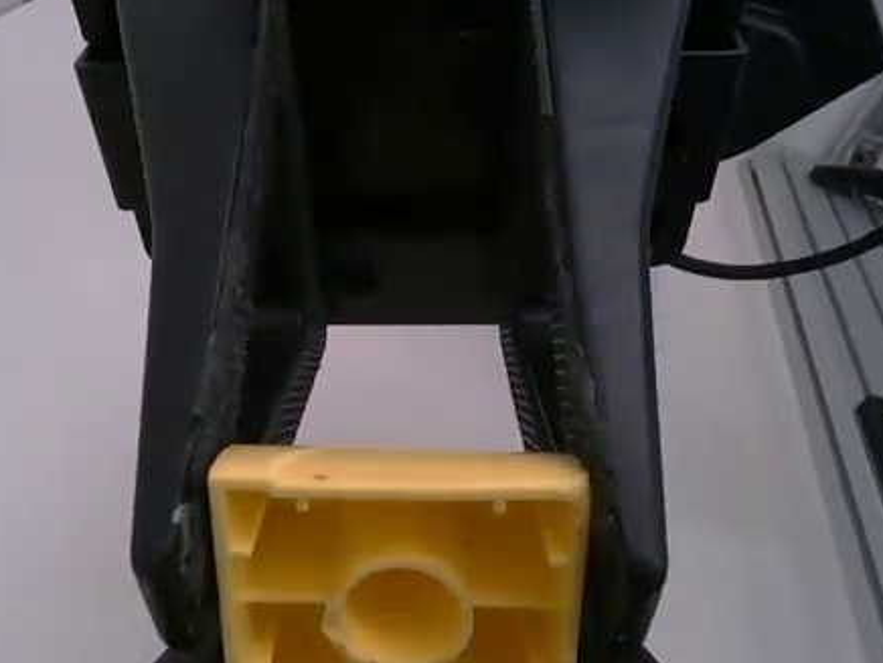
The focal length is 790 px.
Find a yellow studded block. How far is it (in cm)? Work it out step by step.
Pixel: (404, 586)
Edges: (223, 628), (576, 628)
Apparent size = 576 - 223 = 353 px
True size ~ 3.1 cm
Depth = focal length * true size / apparent size = 790 * 3.1 / 353 = 6.9 cm
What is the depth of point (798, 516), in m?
0.46
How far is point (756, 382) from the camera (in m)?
0.55
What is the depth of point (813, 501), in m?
0.47
